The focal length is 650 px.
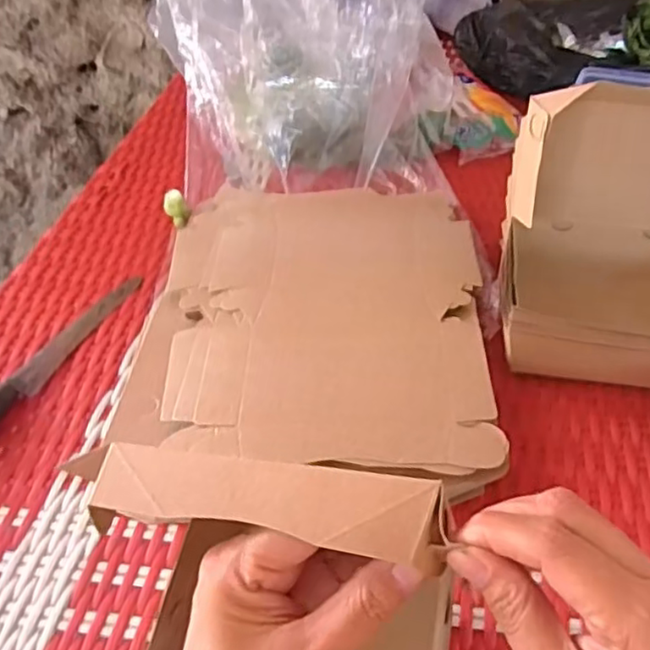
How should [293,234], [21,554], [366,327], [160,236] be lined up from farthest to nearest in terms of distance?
[160,236], [293,234], [366,327], [21,554]

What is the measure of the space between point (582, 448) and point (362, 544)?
0.255m

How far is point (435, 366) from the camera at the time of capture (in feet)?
1.490

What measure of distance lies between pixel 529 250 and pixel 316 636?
0.340 meters

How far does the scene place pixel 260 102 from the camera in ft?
2.220

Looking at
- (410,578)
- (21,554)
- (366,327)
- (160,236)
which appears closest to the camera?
(410,578)

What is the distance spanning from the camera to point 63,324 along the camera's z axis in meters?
0.562

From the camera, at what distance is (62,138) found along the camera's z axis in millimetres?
1468

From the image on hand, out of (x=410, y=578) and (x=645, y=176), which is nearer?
(x=410, y=578)

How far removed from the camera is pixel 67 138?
1.470 meters

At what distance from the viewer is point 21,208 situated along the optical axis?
1598 millimetres

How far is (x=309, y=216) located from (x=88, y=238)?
0.722 feet

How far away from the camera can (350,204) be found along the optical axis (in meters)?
0.608

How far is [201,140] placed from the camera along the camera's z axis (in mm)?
661

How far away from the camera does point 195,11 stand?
2.053 ft

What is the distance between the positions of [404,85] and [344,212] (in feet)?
0.634

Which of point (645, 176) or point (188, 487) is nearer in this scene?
point (188, 487)

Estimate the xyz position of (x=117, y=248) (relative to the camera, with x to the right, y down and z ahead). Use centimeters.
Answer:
(-19.9, -7.4, 63.3)

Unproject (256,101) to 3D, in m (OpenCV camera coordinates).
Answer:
(-0.072, -0.237, 0.680)

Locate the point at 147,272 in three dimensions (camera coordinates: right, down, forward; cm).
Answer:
(-16.2, -4.8, 60.4)

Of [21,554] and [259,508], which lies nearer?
[259,508]

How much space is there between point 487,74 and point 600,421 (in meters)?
0.520

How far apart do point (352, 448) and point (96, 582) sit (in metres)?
0.168
